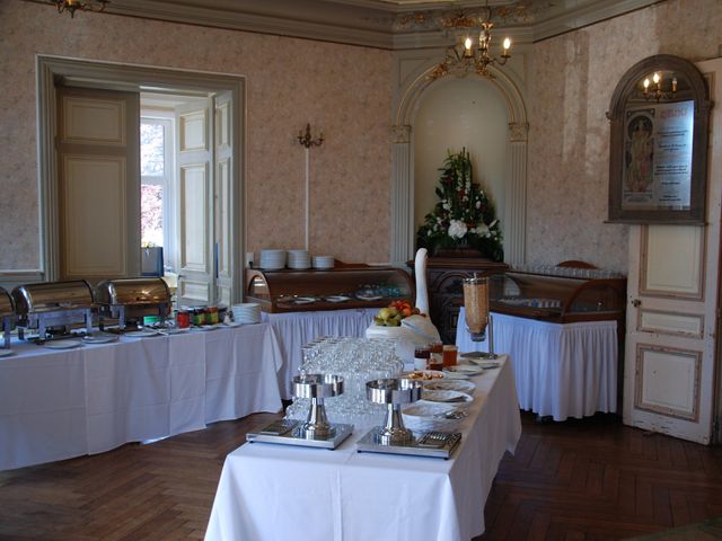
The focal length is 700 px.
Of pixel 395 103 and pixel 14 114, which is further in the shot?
pixel 395 103

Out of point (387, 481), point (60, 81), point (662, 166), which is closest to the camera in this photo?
point (387, 481)

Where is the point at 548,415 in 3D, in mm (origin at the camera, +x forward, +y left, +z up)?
(5449, -1458, -1125)

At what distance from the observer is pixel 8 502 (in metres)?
3.76

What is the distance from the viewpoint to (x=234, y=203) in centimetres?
668

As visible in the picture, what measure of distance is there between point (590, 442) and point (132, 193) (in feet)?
15.2

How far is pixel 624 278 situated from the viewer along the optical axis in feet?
18.4

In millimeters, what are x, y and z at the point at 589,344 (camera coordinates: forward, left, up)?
(5434, -1768, -572)

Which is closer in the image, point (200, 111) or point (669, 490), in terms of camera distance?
point (669, 490)

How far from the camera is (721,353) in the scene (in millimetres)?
4887

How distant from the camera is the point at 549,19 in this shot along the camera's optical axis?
6.55m

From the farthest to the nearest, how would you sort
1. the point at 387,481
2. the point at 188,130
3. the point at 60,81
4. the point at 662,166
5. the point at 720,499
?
the point at 188,130 > the point at 60,81 > the point at 662,166 > the point at 720,499 > the point at 387,481

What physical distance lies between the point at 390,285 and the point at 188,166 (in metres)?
2.54

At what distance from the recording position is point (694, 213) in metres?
4.93

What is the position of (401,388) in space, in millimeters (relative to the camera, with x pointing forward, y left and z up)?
(2461, -140, -413)

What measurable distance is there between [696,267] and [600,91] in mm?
1894

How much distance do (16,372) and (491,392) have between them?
268 cm

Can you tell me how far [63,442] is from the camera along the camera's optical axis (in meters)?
4.27

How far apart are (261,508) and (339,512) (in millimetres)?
266

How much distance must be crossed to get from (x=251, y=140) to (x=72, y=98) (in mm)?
1645

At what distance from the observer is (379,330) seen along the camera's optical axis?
12.3ft

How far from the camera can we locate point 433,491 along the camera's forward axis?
2182 millimetres

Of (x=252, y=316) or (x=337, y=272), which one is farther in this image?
(x=337, y=272)
